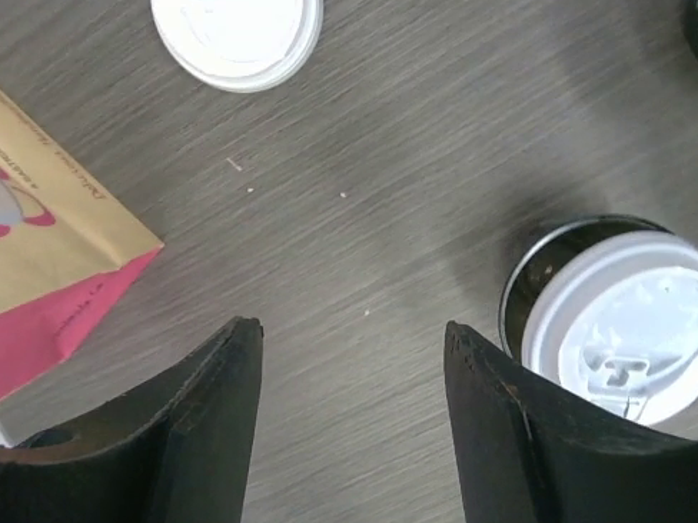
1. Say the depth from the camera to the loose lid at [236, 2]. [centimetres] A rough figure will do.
Along the camera's viewing axis, the loose lid at [236, 2] is 29 cm out.
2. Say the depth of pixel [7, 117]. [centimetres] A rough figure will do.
Along the camera's viewing axis, pixel [7, 117] is 32 cm out.
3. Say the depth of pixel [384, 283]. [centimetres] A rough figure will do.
Along the camera's viewing axis, pixel [384, 283] is 34 cm out.
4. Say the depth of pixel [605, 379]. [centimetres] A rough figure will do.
Along the camera's viewing axis, pixel [605, 379] is 23 cm out.
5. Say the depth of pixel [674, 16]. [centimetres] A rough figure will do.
Along the camera's viewing axis, pixel [674, 16] is 29 cm out.
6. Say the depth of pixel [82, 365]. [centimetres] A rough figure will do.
Along the camera's viewing axis, pixel [82, 365] is 38 cm out.
